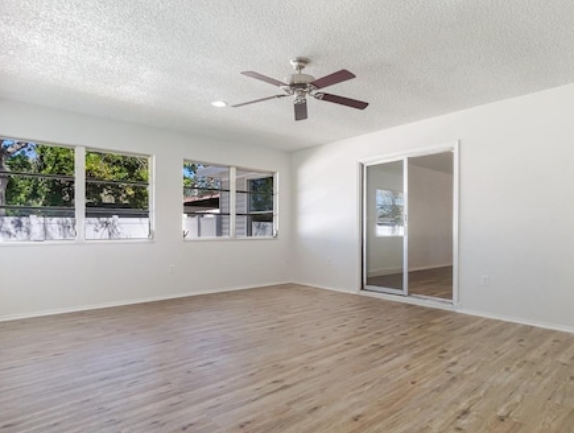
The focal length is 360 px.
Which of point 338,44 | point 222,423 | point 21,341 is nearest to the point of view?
point 222,423

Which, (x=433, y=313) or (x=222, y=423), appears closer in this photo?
(x=222, y=423)

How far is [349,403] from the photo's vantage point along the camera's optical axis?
2233mm

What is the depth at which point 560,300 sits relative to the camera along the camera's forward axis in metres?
3.78

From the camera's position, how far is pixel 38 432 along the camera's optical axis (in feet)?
6.60

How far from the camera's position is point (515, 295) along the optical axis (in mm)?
4130

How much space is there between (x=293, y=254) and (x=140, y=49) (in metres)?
4.91

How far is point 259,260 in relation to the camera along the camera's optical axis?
22.7ft

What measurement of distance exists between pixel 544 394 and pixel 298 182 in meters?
5.51

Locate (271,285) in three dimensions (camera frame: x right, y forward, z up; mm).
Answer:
(-283, 6942, -1358)

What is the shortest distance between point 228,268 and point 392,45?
4.61 metres

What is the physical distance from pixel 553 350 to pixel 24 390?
4.30m

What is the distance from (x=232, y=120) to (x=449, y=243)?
675 cm

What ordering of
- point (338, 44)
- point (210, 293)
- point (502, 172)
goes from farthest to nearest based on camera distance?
point (210, 293), point (502, 172), point (338, 44)

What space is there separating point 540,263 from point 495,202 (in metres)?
0.87

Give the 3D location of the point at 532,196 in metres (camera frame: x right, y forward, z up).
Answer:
(2.86, 4.05, 0.23)

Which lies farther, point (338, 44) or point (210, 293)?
point (210, 293)

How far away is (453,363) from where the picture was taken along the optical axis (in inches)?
112

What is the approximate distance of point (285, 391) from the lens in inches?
95.2

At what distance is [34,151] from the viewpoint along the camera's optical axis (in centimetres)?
487

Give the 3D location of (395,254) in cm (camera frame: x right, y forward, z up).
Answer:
(199, 644, -70)

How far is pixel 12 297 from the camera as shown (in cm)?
455
